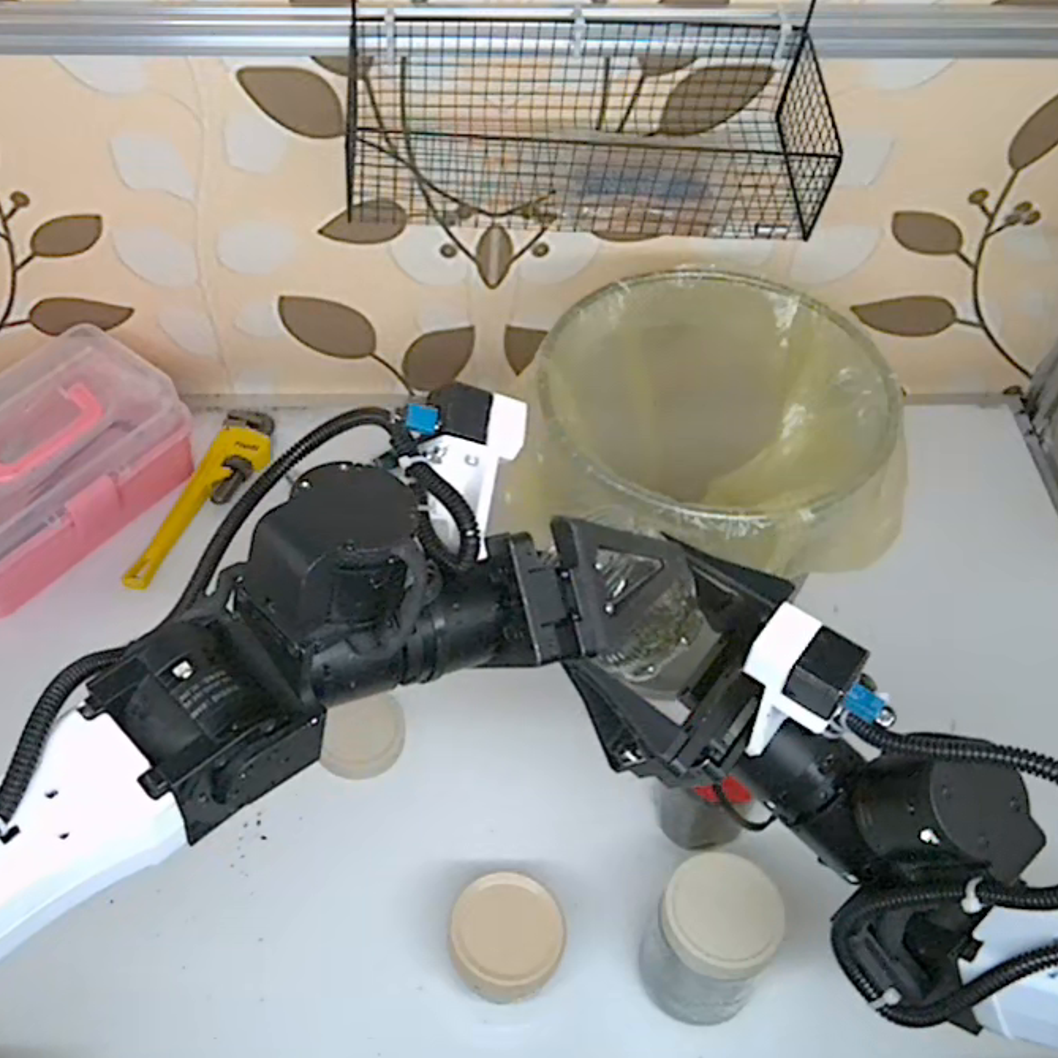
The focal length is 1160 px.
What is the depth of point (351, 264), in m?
1.127
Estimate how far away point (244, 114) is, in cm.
100.4
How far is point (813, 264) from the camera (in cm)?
113.1
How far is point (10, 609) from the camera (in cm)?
107.6
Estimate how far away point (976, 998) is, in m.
0.576
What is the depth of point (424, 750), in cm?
97.5
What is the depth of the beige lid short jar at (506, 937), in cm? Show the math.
Endpoints: (446, 937), (565, 937)
Real size ≈ 8.2 cm
Size in the image = 565 - 446 = 119 px
Distance from the camera = focal length · real size / size in the image = 1160 · 8.2 / 119 = 79.9 cm
